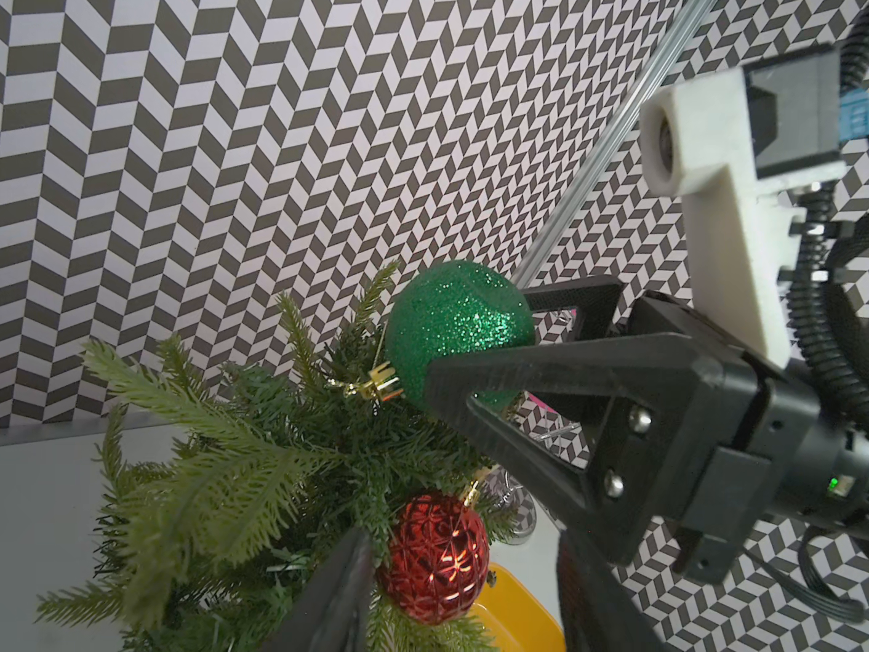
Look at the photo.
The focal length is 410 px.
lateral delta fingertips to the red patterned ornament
For the red patterned ornament: 0.3 cm to the left.
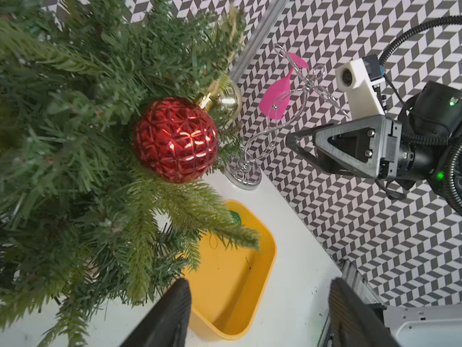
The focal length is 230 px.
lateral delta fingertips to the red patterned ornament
For the red patterned ornament: 4.2 cm to the left.
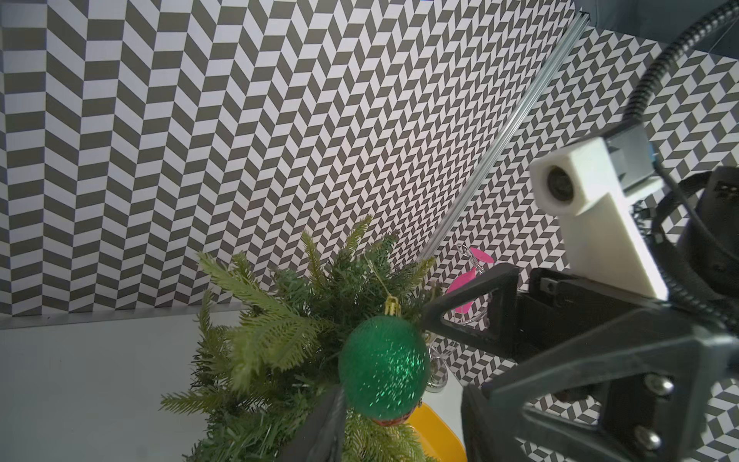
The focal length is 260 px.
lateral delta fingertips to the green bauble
For the green bauble: 0.3 cm to the left.
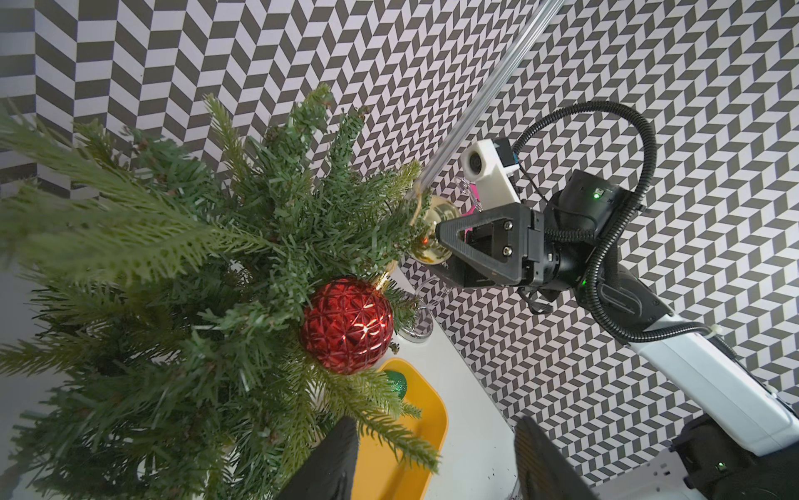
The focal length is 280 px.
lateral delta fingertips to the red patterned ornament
For the red patterned ornament: 3.8 cm to the left.
